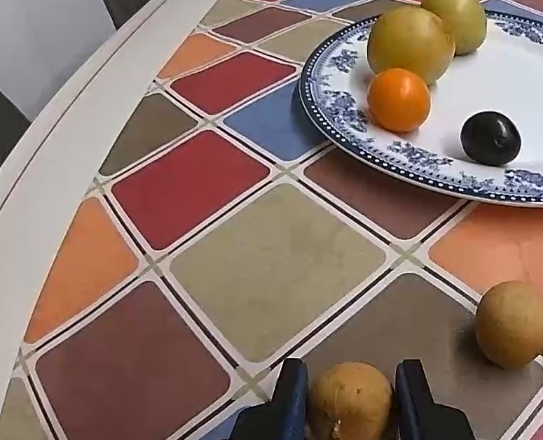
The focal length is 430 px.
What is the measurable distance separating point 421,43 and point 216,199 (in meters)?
0.132

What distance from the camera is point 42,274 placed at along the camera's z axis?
19.8cm

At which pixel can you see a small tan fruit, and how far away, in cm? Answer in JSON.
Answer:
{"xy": [349, 408], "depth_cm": 9.9}

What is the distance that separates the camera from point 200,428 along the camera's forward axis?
5.14 inches

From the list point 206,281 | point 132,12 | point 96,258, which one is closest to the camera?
point 206,281

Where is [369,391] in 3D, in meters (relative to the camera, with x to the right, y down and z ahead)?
(0.024, 0.044, 0.103)

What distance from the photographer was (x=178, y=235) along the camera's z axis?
0.194 metres

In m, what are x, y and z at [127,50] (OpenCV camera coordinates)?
(-0.145, -0.166, 0.384)

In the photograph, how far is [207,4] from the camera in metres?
0.430

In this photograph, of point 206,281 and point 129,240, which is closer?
point 206,281

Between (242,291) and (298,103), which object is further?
(298,103)

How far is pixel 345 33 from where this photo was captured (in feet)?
0.905

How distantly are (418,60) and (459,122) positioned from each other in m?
0.039

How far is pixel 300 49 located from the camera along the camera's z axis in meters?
0.299

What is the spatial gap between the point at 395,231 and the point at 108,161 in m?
0.176

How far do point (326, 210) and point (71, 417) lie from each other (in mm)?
136

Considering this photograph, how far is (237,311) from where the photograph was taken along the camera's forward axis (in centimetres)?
15.9

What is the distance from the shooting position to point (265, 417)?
9.0cm
